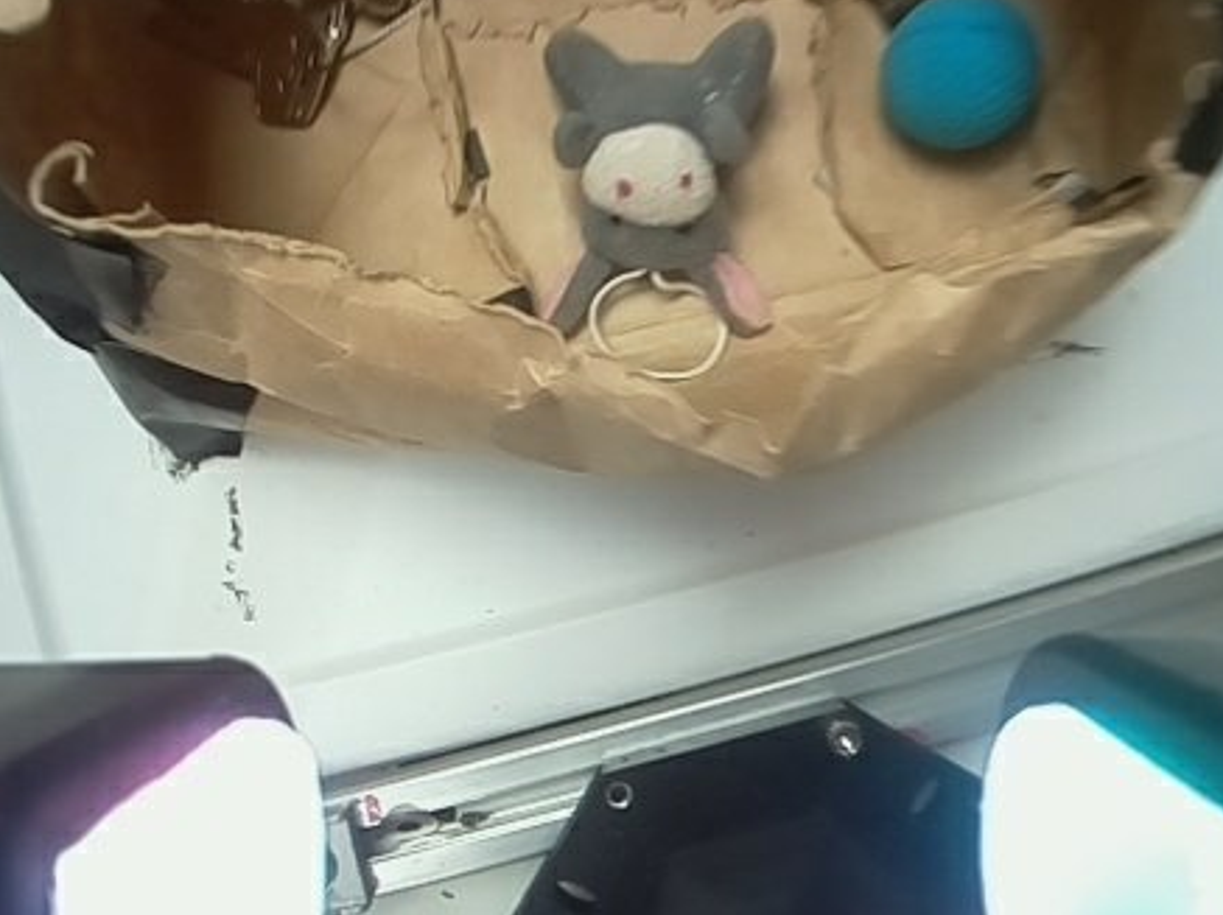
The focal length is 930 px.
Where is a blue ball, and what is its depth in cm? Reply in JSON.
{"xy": [964, 60], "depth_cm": 22.4}
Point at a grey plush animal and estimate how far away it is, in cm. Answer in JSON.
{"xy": [647, 130], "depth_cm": 22.1}
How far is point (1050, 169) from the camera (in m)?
0.239
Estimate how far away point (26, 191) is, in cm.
12.1
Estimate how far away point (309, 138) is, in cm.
24.9
